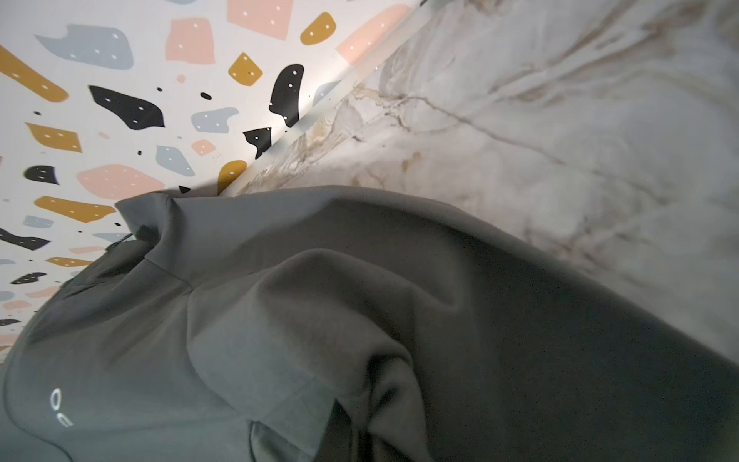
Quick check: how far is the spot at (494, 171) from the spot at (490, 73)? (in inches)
Roughly 1.9 inches
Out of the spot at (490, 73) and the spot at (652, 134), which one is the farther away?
The spot at (490, 73)
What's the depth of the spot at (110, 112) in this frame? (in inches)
Roughly 7.7 inches
